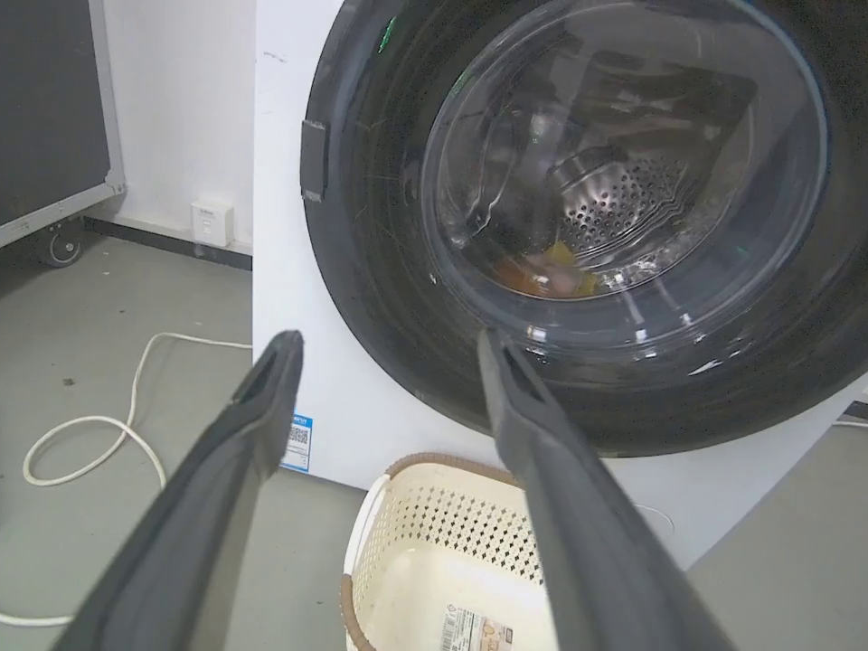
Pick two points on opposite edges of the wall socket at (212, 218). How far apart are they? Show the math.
Real size ≈ 11.1 cm
Opposite edges: (212, 201), (212, 245)
Size in the image = 245 - 201 = 44 px
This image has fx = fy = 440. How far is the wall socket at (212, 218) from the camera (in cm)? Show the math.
Depth = focal length · real size / size in the image = 440 · 11.1 / 44 = 111.0 cm
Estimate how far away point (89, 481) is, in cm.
60.3
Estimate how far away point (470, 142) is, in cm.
38.7
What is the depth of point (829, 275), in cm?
32.4
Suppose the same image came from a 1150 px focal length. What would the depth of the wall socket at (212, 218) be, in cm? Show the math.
Depth = focal length · real size / size in the image = 1150 · 11.1 / 44 = 290.1 cm
